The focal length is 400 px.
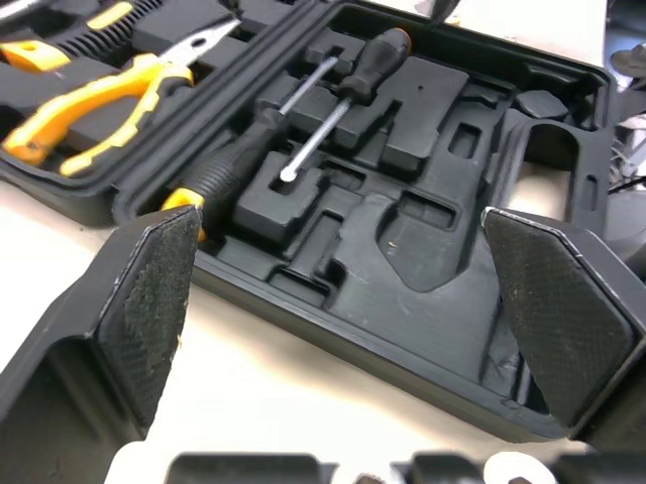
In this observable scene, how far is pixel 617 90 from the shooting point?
229 millimetres

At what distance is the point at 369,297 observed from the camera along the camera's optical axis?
5.97 inches

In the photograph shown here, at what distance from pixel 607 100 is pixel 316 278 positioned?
200mm

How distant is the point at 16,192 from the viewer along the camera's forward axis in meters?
0.207

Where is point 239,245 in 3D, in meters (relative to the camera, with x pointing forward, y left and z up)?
(0.175, 0.037, -0.003)

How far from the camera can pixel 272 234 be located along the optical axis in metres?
0.172

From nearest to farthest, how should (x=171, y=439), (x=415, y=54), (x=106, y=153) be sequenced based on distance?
(x=171, y=439) → (x=106, y=153) → (x=415, y=54)

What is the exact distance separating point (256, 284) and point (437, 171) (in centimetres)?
11.7

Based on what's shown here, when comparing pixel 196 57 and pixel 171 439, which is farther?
pixel 196 57

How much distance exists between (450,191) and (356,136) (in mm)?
56

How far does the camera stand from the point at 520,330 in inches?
3.37

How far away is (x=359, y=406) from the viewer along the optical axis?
14.4 centimetres

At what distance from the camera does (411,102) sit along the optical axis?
0.226m

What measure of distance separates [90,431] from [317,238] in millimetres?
129

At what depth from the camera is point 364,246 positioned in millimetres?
167

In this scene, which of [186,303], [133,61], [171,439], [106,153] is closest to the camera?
[186,303]

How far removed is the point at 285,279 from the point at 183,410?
6.3cm

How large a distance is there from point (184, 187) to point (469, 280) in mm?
123

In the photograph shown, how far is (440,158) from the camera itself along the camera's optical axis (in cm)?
21.1

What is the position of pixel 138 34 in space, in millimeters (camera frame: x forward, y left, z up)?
(242, 113, 126)

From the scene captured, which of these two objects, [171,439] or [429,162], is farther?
[429,162]

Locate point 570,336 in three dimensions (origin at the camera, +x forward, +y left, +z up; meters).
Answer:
(0.068, -0.043, -0.017)

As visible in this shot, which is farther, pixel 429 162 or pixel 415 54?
pixel 415 54
